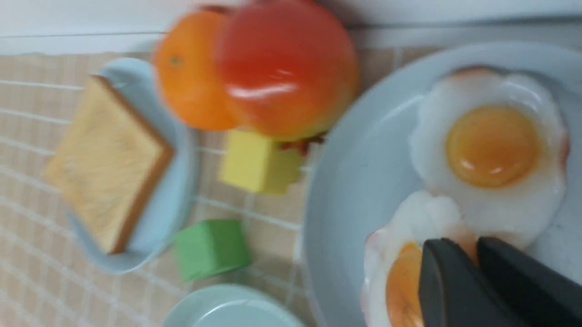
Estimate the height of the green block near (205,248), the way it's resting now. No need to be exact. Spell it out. thirty-six millimetres
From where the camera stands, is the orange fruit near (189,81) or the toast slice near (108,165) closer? the orange fruit
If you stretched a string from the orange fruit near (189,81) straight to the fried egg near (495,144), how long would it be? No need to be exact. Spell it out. one hundred seventy-seven millimetres
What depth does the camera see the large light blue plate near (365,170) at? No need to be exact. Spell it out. two hundred forty-one millimetres
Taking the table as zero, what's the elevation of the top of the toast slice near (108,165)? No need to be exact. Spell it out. thirty-two millimetres
